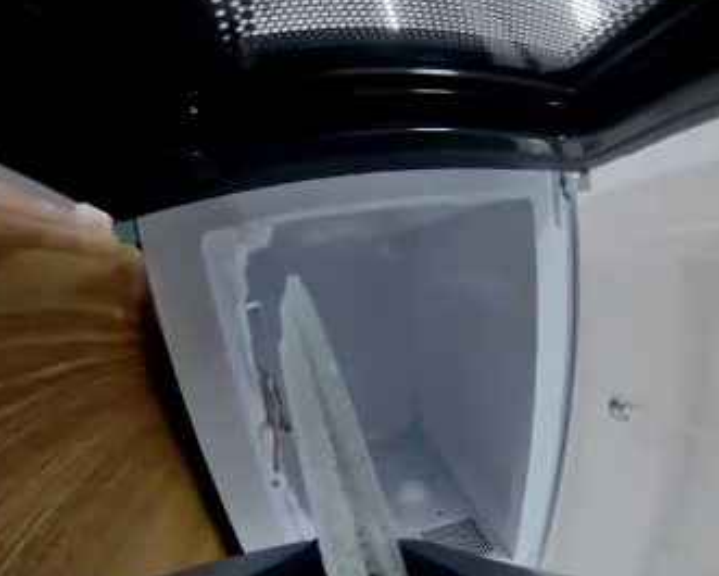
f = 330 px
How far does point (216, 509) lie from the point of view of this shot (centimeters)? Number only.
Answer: 16.3
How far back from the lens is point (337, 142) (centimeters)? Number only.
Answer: 12.2
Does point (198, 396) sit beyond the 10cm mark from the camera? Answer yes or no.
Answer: yes
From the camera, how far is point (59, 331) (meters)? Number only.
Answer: 0.091
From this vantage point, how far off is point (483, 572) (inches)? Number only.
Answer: 2.1
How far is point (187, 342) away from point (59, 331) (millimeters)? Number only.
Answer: 54
